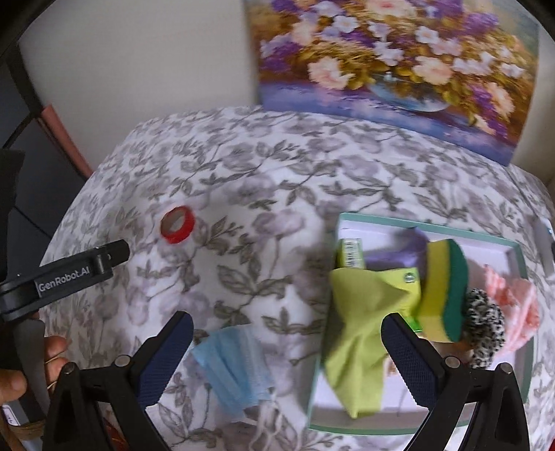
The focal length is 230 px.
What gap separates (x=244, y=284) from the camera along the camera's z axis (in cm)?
25.8

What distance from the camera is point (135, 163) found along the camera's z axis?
18.63 inches

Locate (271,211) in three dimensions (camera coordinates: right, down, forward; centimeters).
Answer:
(-0.8, -2.0, 31.3)

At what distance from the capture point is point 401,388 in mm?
161

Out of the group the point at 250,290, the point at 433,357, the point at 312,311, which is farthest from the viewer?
the point at 250,290

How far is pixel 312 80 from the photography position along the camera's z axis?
15.45 inches

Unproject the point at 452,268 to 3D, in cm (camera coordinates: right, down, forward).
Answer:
(16.3, 3.6, 16.2)

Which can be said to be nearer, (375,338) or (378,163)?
(375,338)

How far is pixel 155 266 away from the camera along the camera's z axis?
29.2cm

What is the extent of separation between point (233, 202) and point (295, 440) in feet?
1.05

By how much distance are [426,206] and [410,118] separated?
21.7 cm

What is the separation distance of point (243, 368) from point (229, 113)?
532mm

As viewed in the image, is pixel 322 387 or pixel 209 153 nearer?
pixel 322 387

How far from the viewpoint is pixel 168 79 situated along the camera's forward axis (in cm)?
51.8

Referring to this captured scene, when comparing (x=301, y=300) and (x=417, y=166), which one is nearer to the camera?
(x=301, y=300)

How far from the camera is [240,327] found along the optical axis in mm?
212

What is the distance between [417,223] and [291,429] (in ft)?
0.89

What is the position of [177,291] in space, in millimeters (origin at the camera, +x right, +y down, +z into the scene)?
(-133, 83, 267)

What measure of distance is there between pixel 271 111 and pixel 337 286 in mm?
436

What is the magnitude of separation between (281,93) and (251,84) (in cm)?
12.1

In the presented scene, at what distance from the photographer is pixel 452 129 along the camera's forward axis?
33.0 cm

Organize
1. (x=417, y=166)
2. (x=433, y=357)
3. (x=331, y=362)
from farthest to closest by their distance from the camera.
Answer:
(x=417, y=166) > (x=331, y=362) > (x=433, y=357)

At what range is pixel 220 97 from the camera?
54.2 cm
